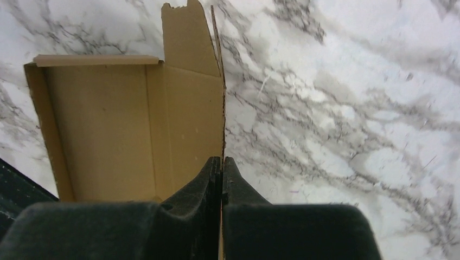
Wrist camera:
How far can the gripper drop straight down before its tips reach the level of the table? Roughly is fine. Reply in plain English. I'd estimate 13 centimetres.
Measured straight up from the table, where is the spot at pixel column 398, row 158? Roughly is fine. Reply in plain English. It's 0 centimetres up.
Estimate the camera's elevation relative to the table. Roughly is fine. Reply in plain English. The camera is at 27 centimetres.
